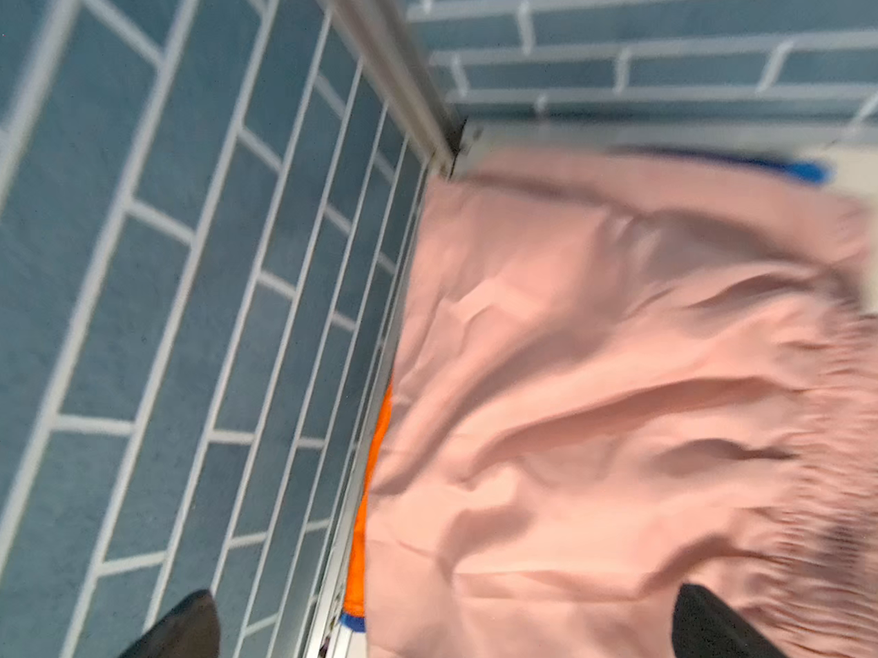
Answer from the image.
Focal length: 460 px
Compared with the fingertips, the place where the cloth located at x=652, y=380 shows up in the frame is higher.
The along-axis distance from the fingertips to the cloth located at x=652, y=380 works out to 12.0 centimetres.
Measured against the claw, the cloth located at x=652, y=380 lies right.
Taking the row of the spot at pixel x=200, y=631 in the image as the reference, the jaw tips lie above it.
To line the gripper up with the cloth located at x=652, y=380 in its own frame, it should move 9.8 centimetres to the right and 2.5 centimetres down.
